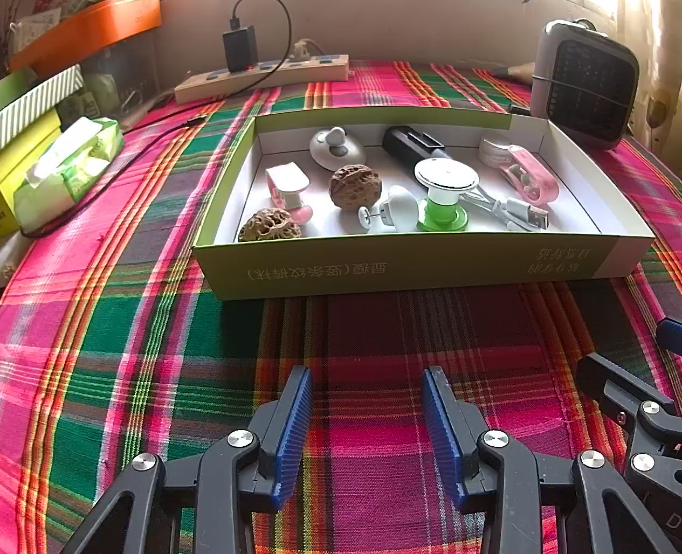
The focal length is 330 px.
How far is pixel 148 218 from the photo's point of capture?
21.2cm

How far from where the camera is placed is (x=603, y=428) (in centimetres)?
9.9

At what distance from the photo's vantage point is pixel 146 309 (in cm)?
15.8

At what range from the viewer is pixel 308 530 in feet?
0.295

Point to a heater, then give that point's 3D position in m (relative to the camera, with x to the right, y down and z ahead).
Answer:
(587, 81), at (0.240, -0.201, 0.219)

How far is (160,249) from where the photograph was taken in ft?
0.616

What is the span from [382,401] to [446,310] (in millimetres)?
53

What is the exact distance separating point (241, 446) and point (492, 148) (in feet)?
0.792

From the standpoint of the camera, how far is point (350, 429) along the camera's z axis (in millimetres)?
114

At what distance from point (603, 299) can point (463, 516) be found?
0.456 feet

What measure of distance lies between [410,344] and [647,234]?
6.12 inches

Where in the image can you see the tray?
(420, 264)

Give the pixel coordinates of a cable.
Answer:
(515,205)

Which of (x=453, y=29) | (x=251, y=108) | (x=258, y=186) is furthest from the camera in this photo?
(x=453, y=29)

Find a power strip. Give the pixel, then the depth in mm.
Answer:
(264,78), 382 mm

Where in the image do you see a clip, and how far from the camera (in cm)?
(528, 178), 18.8 cm

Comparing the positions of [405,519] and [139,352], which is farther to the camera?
[139,352]

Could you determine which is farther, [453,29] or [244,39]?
[453,29]

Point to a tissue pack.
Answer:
(70, 167)

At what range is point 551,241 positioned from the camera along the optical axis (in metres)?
0.125

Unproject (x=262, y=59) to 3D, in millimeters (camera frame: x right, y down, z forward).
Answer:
(-149, -395, 497)

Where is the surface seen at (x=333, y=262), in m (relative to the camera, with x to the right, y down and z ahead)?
(-0.003, -0.006, 0.136)

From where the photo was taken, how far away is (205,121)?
328 mm
